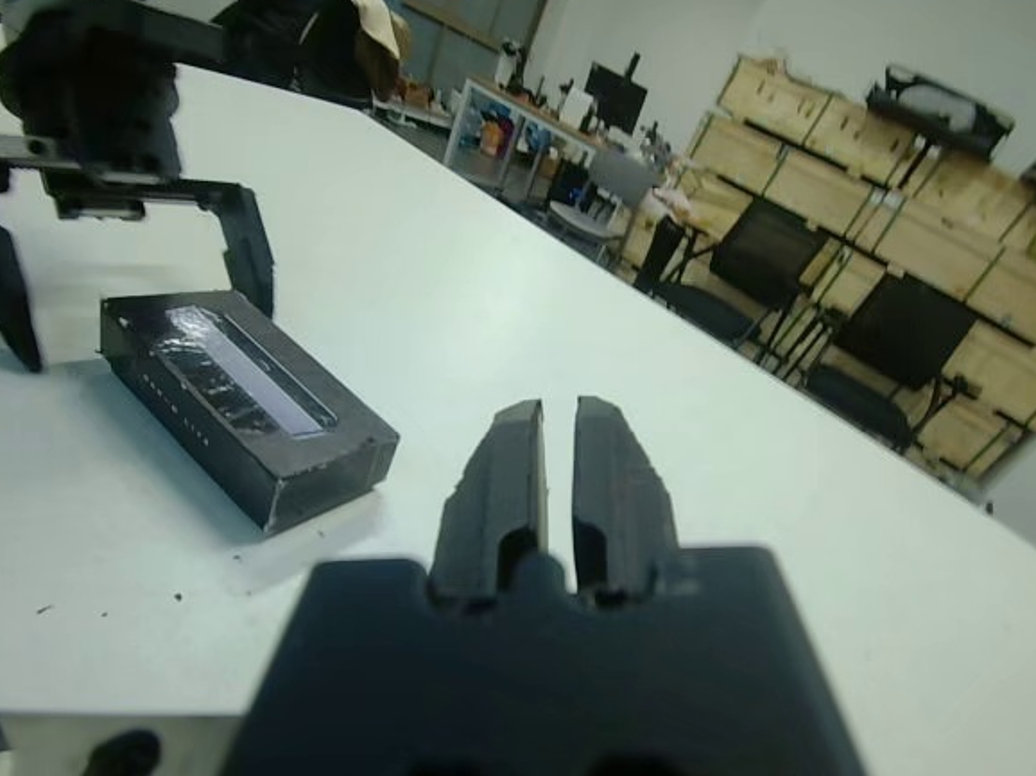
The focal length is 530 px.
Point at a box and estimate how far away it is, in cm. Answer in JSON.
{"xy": [293, 447], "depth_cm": 18.6}
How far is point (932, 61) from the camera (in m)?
2.429
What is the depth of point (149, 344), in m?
0.195
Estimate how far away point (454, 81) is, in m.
4.307
